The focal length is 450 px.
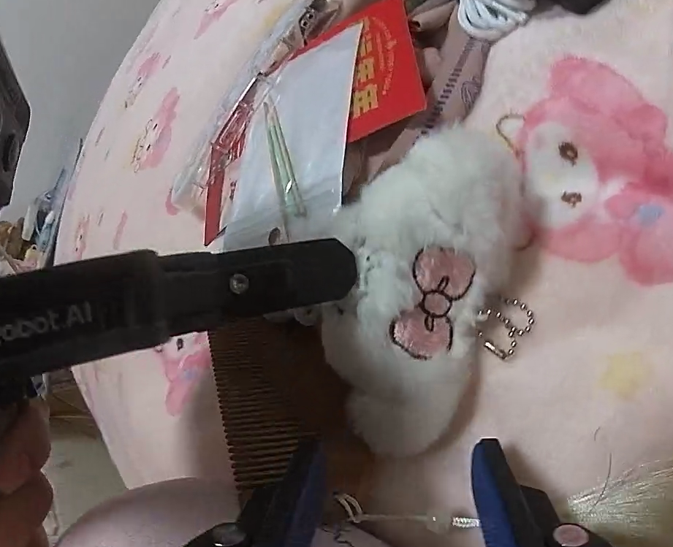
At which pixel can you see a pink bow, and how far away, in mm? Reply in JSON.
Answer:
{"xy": [430, 301], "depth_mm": 124}

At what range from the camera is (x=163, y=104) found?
0.38 m

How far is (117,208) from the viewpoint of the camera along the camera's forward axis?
15.41 inches

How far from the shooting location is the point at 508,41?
16.2 cm

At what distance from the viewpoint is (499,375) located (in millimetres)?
127

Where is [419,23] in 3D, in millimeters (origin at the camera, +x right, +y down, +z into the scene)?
(33, -116, 181)

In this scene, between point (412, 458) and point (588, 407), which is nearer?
point (588, 407)

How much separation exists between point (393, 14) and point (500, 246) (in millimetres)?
132

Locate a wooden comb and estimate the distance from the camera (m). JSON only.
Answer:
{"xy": [256, 402], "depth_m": 0.144}

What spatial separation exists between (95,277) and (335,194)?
0.324 ft

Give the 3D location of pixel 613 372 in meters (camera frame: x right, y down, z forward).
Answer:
(0.075, 0.025, 0.104)

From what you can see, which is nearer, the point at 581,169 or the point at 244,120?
the point at 581,169

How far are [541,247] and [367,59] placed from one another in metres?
0.11

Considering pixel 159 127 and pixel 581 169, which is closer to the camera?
pixel 581 169

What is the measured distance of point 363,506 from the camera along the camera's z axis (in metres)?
0.14

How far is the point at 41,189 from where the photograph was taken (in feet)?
5.33

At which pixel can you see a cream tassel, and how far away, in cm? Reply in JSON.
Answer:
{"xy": [658, 491], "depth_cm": 8.2}

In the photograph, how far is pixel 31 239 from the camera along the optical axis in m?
1.41

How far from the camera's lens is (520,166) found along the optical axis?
0.14 metres

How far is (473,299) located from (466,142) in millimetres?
46
